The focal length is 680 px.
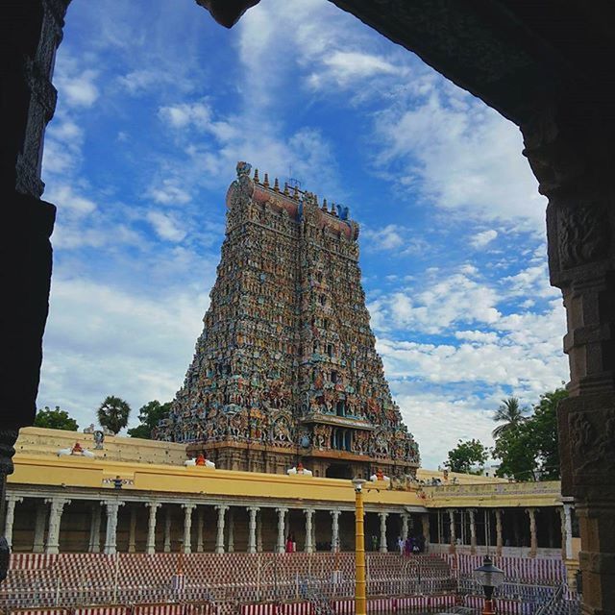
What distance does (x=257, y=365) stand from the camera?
1638 inches

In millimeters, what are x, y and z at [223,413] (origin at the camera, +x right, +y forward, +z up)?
(-4780, 38688, -6037)

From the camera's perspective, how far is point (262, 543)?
33.3 m

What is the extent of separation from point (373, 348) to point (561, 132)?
45532mm

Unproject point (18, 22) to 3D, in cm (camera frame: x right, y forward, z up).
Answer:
(-86, 202, 85)

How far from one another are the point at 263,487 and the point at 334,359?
14985mm

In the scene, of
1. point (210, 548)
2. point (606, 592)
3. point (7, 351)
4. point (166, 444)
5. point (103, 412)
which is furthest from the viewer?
point (103, 412)

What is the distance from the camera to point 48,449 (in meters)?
32.8

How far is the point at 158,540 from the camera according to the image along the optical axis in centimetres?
3059

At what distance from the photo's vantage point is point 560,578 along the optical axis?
79.1 ft

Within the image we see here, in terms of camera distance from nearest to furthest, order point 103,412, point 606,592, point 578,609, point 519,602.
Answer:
point 606,592
point 578,609
point 519,602
point 103,412

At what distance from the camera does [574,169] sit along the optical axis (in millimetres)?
4199

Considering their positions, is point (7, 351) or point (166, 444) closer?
point (7, 351)

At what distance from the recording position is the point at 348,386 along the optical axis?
144 feet

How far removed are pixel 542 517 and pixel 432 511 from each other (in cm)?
650

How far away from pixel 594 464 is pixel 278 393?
3847 cm

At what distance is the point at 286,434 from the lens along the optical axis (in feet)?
132

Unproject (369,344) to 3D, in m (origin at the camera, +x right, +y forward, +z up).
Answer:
(4.47, 49.06, -2.67)

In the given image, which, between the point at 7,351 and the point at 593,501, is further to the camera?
the point at 593,501

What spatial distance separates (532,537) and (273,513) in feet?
40.5

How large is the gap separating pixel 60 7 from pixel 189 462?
3056 centimetres

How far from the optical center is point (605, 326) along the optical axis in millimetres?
3992

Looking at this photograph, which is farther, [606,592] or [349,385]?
[349,385]
